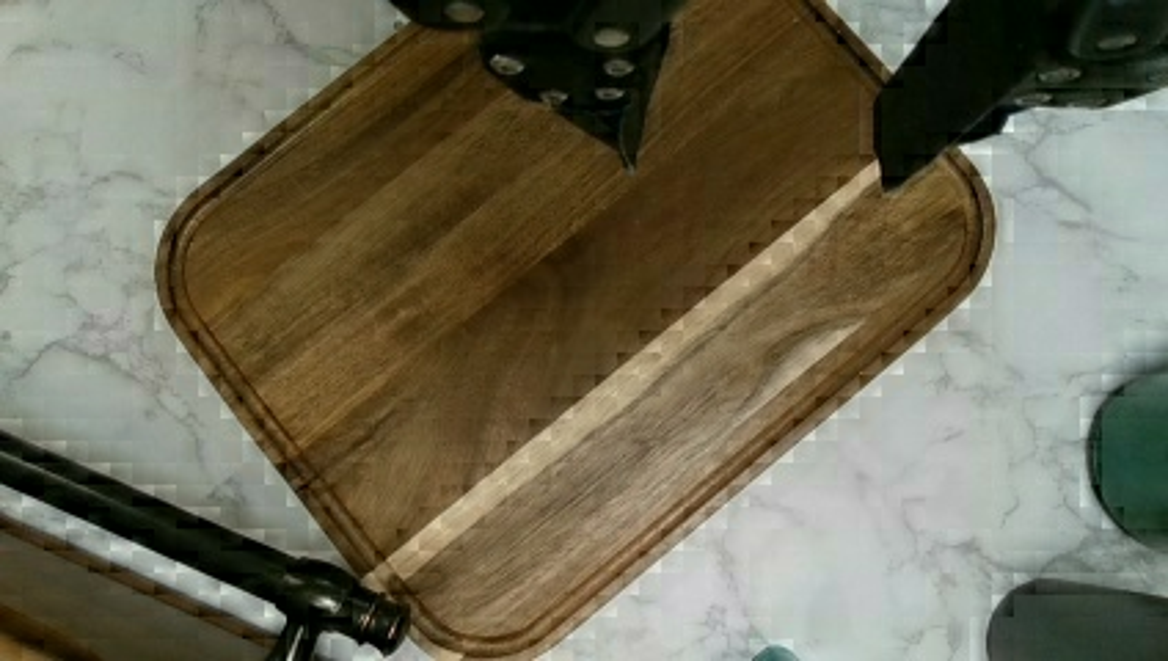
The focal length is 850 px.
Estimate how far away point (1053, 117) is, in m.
0.490
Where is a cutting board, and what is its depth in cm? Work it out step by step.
Location: (552, 359)
Endpoints: (392, 39), (754, 477)
Size in pixels = √((754 - 392)² + (477 - 39)²) = 568 px
Real size ≈ 31.4 cm
Distance = focal length · real size / size in pixels = 850 · 31.4 / 568 = 47.0 cm
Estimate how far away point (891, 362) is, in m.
0.459
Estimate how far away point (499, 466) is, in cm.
44.7
